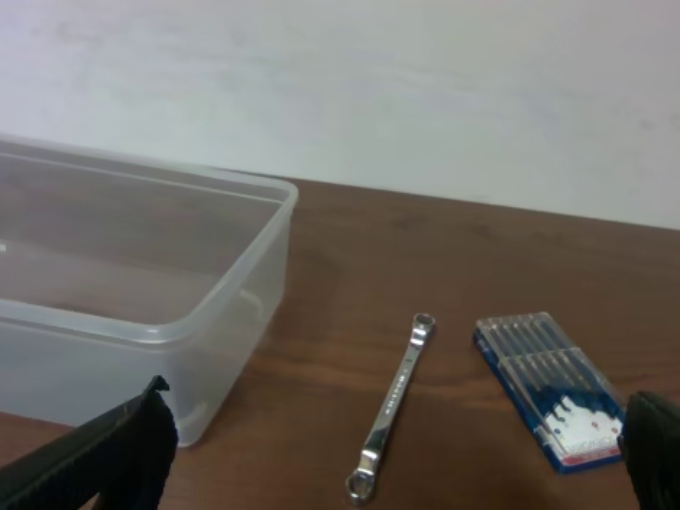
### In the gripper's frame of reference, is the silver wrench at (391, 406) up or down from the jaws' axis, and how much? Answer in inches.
5.8 inches down.

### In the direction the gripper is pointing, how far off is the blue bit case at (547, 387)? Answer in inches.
About 7.7 inches.

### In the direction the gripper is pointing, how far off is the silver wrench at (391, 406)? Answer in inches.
About 6.8 inches.

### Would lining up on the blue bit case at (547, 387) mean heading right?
Yep.

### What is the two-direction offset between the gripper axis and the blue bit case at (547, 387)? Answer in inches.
4.3 inches to the right, then 6.0 inches down.

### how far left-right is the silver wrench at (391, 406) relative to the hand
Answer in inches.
0.1 inches to the left.

